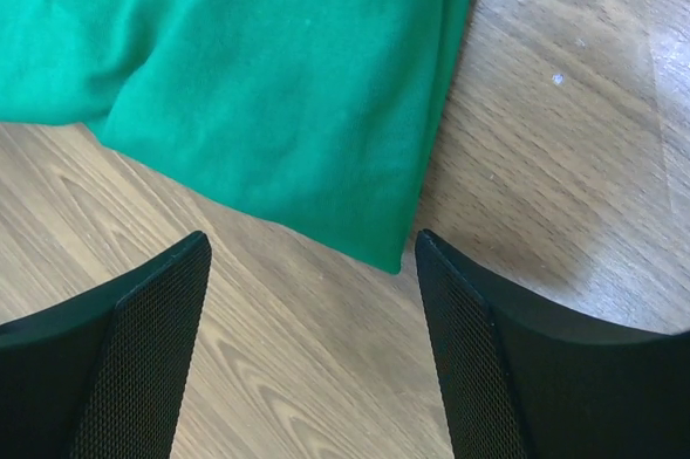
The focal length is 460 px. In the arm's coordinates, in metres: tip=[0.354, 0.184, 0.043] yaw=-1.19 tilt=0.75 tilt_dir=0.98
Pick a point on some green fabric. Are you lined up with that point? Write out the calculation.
Green fabric: pixel (259, 46)
Spot straight below the gripper: (321, 233)
Offset right in the picture ≈ -0.020 m
Offset up in the picture ≈ 0.061 m
Picture right, in the arm's axes = (cos(yaw), sin(yaw)) = (cos(-1.19), sin(-1.19)) = (0.372, -0.928)
Picture up, in the arm's axes = (-sin(yaw), cos(yaw)) = (0.928, 0.372)
Move = offset right × picture right + offset up × picture up = -0.020 × (0.372, -0.928) + 0.061 × (0.928, 0.372) = (0.049, 0.041) m
Target = tip + move = (0.354, 0.184) + (0.049, 0.041) = (0.403, 0.225) m
Length of the move = √(0.049² + 0.041²) = 0.064 m
Lined up (within 0.02 m)? 0.064 ≥ 0.02, so no
